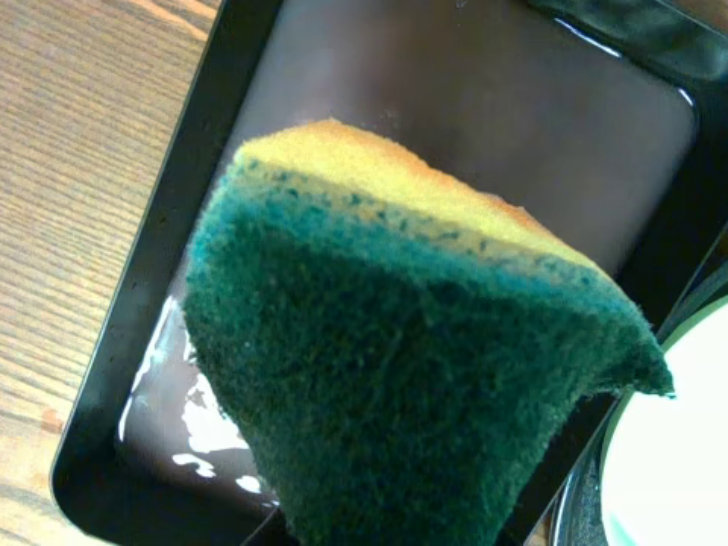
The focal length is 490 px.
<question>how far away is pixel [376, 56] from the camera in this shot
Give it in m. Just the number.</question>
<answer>0.196</answer>
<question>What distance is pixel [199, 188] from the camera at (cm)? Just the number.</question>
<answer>20.1</answer>
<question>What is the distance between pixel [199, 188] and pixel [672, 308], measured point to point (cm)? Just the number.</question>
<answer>18.9</answer>
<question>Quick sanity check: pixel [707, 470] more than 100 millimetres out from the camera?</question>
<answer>yes</answer>
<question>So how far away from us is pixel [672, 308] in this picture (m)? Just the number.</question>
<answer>0.179</answer>
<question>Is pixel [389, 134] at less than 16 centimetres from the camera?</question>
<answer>no</answer>
